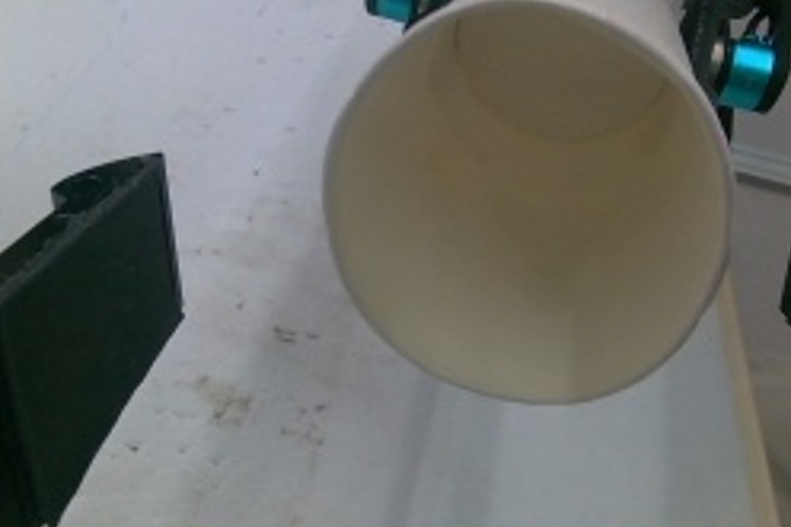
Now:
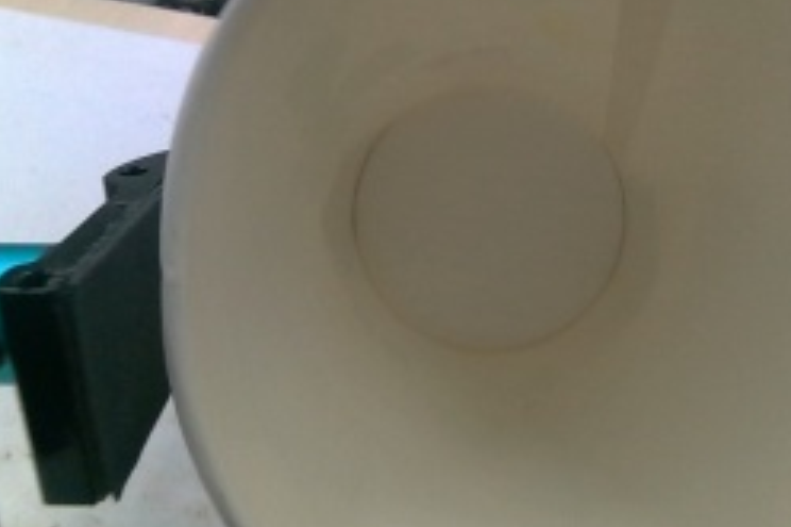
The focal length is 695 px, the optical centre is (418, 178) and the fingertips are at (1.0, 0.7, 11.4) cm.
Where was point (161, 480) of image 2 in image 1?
[314, 276]
